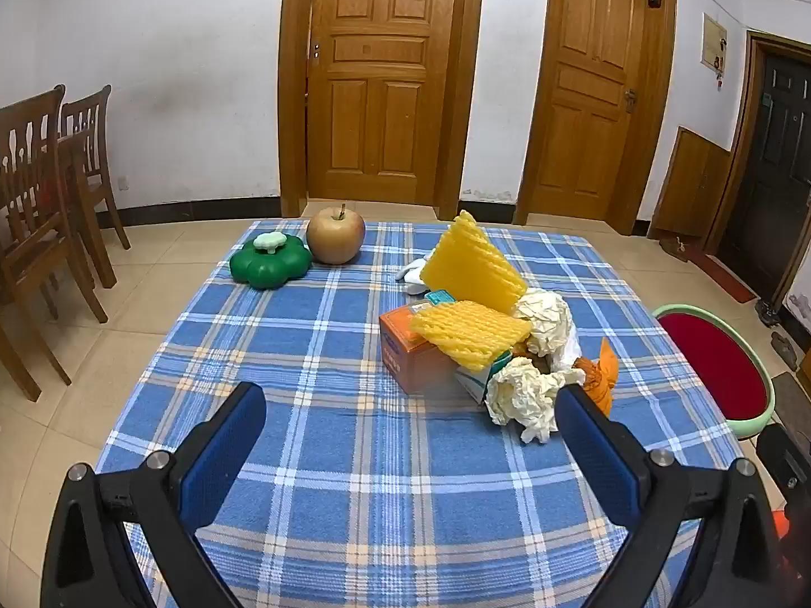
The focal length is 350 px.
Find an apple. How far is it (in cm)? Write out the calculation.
Location: (336, 235)
Edges: (307, 243), (365, 228)
Apparent span = sqrt((365 - 307)^2 + (243 - 228)^2) = 60 px
Physical span: about 6.9 cm
Depth = focal length * physical span / apparent span = 350 * 6.9 / 60 = 40.2 cm
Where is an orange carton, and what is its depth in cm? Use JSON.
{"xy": [412, 358], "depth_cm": 23.1}
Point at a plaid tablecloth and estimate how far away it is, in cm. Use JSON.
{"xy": [328, 476], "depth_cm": 18.7}
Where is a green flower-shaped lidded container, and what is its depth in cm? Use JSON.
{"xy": [270, 263], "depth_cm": 34.5}
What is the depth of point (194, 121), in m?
1.413
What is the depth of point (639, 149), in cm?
181.6
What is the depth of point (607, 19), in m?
1.420
